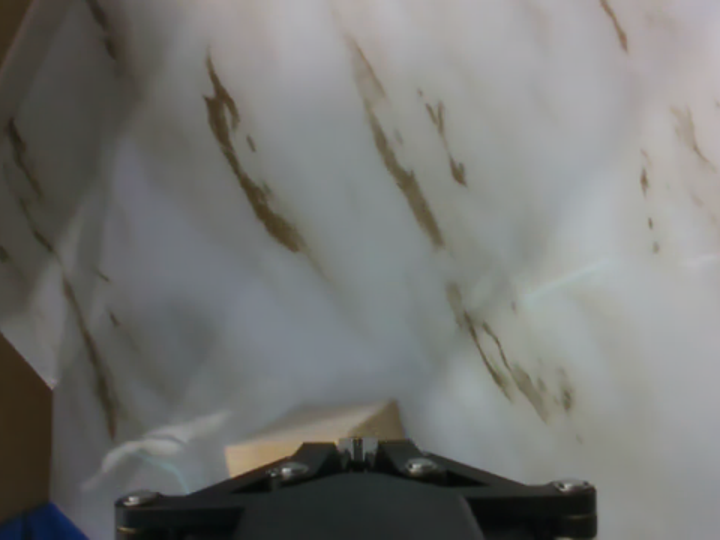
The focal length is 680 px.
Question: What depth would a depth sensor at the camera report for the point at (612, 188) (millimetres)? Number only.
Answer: 277

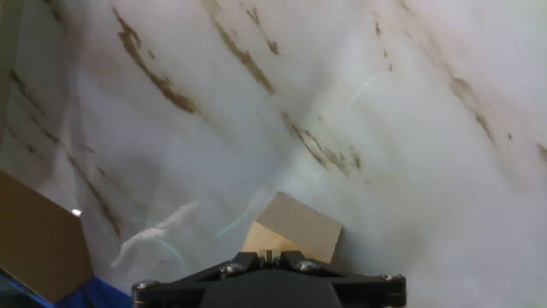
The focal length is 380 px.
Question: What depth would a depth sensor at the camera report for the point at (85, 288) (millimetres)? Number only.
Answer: 398

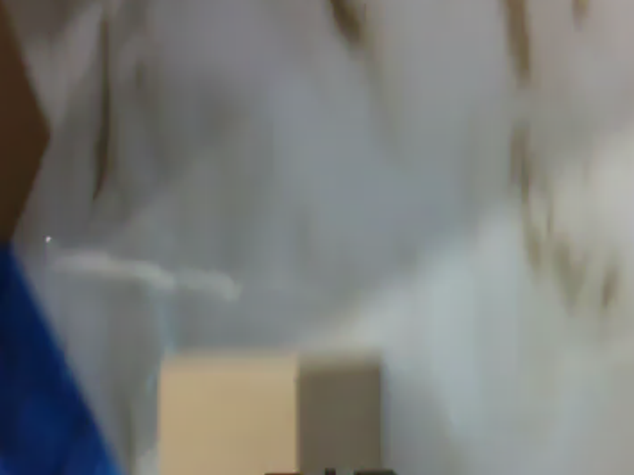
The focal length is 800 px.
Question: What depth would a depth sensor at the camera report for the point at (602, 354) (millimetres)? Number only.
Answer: 265

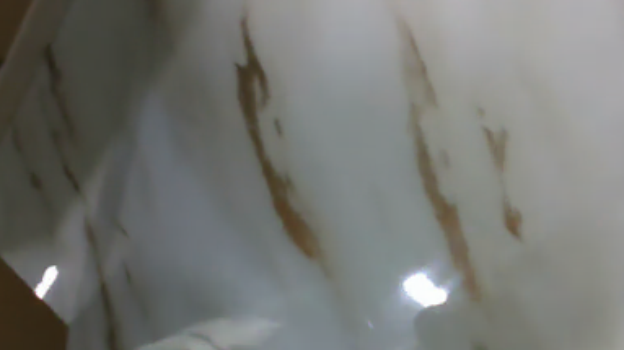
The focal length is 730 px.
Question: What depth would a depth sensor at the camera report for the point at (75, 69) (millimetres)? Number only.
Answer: 393

